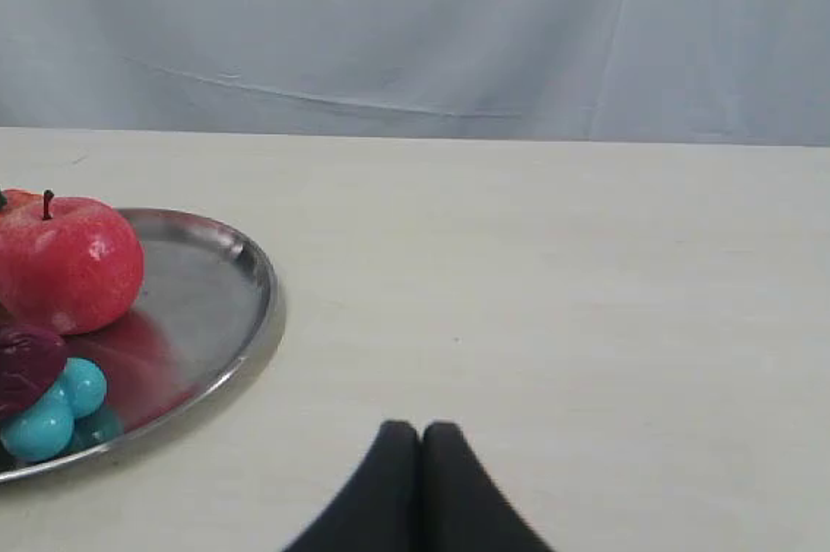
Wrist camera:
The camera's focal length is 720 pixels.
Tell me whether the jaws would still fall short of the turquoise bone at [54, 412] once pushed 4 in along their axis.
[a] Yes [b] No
a
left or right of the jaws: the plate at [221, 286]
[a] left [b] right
a
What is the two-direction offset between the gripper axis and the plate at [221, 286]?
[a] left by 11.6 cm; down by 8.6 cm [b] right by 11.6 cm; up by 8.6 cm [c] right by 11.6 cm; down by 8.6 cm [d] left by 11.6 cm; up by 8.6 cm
a
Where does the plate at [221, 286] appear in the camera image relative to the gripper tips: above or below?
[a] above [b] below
a
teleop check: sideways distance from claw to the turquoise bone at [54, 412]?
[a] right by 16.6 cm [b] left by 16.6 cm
b
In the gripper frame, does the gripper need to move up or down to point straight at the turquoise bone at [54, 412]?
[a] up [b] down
b
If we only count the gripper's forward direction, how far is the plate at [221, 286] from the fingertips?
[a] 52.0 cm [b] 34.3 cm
b
